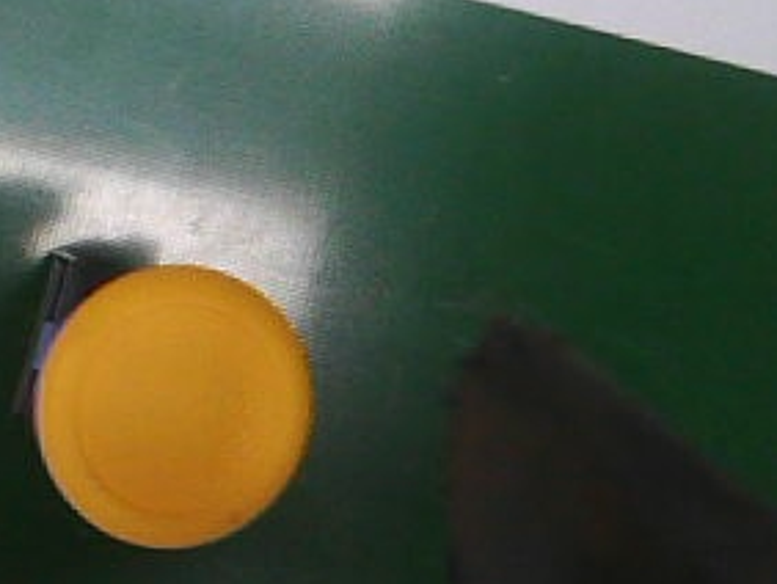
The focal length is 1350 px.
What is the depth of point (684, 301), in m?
0.271
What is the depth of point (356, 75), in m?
0.263
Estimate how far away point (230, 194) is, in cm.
25.9
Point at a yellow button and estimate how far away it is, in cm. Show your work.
Location: (177, 389)
Opposite edges: (174, 265), (174, 546)
Apparent span = 546 - 265 = 281 px
Physical span ~ 3.8 cm
Distance = focal length * physical span / apparent span = 1350 * 3.8 / 281 = 18.3 cm
